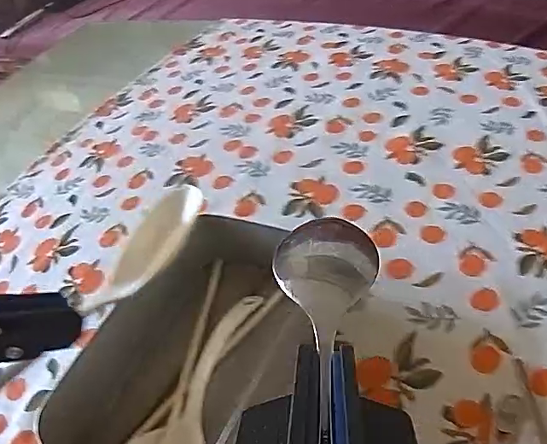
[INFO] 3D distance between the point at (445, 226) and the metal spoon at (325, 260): 29.2 cm
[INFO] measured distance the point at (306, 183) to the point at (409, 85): 20.2 cm
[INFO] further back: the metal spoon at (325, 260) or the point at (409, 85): the point at (409, 85)
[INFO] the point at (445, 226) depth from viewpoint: 41.3 cm
